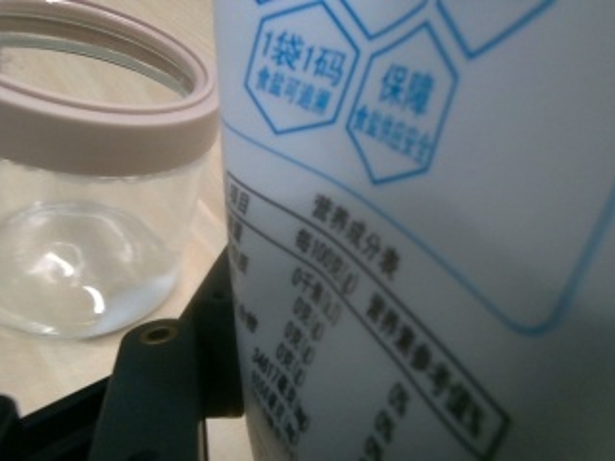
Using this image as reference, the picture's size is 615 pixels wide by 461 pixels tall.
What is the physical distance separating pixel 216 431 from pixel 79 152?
0.341 ft

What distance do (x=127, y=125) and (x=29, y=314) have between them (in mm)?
90

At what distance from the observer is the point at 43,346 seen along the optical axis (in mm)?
152

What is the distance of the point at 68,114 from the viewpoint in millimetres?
97

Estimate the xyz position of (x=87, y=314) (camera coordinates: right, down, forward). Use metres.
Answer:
(-0.080, 0.031, 0.157)

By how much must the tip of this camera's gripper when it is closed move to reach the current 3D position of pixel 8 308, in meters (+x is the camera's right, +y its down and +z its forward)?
(-0.119, 0.021, 0.038)

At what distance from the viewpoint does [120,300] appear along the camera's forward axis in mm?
162

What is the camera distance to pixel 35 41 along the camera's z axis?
0.455 feet

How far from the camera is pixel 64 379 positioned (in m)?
0.15

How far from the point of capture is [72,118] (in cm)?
9.8

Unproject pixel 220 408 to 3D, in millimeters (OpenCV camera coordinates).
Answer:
(-15, 31, 74)

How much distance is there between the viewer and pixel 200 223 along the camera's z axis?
0.739 feet

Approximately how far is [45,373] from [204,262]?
80 mm

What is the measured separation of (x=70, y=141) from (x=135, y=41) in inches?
2.60

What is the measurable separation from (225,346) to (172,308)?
11.2cm

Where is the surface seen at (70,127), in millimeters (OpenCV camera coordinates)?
(-54, -24, 98)

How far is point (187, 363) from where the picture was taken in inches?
2.74

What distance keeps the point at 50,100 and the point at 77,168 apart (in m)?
0.02

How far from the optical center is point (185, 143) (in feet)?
0.40

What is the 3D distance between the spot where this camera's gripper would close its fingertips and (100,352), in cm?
10.8
